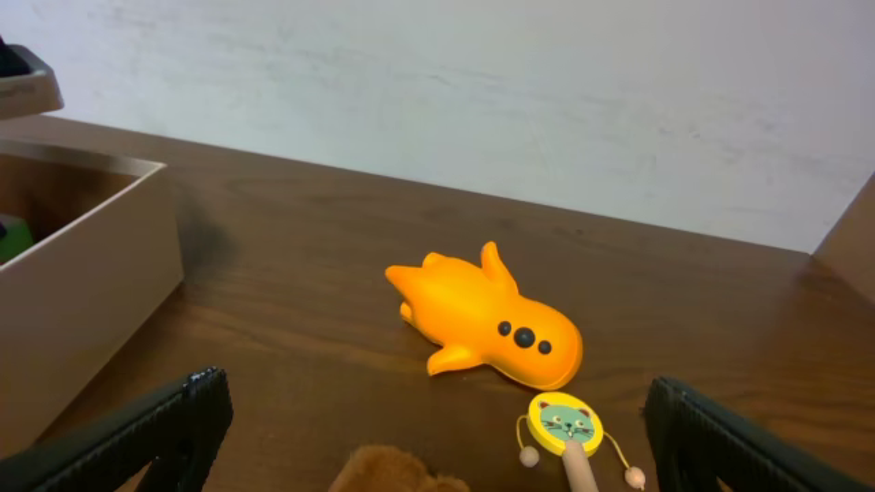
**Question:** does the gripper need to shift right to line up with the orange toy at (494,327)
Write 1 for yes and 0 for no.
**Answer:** 1

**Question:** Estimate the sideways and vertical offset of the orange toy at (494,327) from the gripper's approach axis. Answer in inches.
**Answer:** right by 1.6 and down by 4.2

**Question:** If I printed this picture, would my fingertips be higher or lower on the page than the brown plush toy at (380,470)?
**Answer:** higher

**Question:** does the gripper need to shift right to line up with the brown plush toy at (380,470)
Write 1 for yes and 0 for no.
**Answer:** 0

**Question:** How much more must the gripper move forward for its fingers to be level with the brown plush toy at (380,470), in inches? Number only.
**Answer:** 2.5

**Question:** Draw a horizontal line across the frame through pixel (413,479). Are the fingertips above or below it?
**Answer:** above

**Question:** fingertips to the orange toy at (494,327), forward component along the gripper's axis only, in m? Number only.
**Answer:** 0.181

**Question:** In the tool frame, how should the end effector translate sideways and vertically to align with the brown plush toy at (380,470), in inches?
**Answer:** left by 0.9 and down by 4.0

